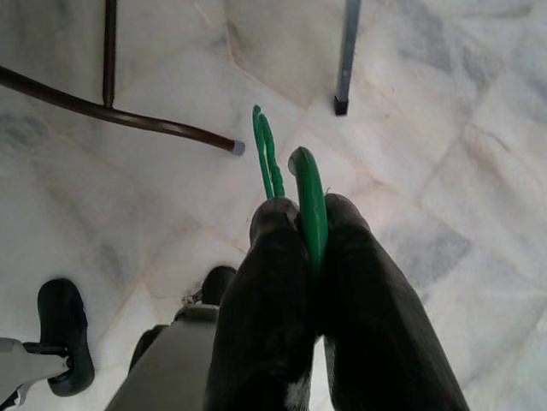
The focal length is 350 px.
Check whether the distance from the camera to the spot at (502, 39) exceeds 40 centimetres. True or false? true
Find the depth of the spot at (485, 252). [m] Maybe 0.672 metres.
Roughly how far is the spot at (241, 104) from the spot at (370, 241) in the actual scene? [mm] The distance is about 634 millimetres.
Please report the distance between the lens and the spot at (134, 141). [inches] Maybe 25.6 inches.
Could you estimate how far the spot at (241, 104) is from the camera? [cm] Maybe 66.7 centimetres.
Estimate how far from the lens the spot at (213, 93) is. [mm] Maybe 667 millimetres.
